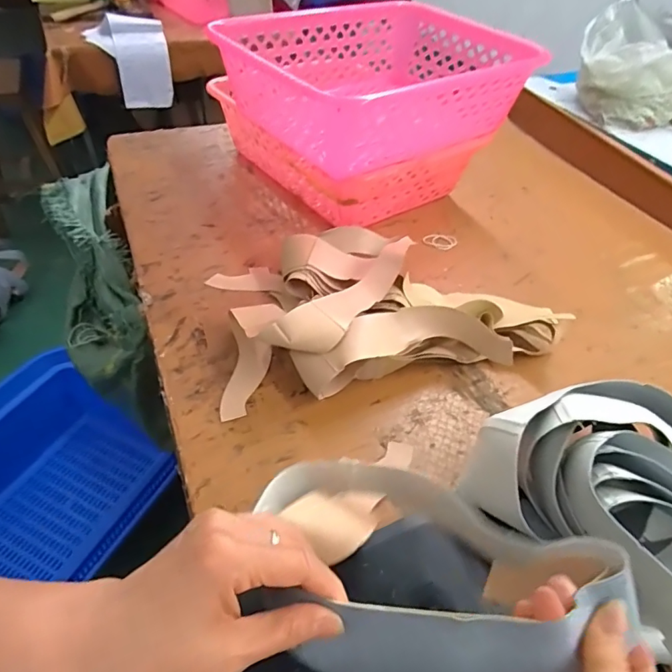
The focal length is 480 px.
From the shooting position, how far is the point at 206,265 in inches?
26.60

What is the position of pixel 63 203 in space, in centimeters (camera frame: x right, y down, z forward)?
(-43.8, -21.2, 78.1)

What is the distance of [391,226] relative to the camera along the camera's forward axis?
0.782 meters

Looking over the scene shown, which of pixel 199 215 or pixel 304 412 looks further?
pixel 199 215

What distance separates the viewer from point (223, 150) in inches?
36.39

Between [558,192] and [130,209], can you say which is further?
[558,192]

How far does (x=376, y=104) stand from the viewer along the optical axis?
0.544 metres

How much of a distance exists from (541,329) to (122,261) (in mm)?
608

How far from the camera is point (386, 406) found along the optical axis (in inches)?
20.87

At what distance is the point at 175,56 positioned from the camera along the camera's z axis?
135.8 centimetres

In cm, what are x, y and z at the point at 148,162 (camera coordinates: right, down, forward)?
(-33.5, -30.9, 86.6)

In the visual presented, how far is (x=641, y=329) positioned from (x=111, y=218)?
31.74 inches

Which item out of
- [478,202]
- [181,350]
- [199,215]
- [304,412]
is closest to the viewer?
[304,412]

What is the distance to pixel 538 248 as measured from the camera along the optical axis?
762 millimetres

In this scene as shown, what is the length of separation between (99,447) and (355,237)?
3.010 feet

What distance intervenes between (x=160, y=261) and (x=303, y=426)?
338mm

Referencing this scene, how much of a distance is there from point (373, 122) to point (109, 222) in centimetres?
46.3

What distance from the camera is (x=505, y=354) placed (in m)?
0.536

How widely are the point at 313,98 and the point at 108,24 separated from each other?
3.444 feet

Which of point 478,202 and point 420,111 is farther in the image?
point 478,202

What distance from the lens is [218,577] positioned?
22.6cm

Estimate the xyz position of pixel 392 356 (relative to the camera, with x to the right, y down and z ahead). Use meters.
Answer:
(0.062, 0.022, 0.520)

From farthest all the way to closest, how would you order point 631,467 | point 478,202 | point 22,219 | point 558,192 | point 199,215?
point 22,219 → point 558,192 → point 478,202 → point 199,215 → point 631,467
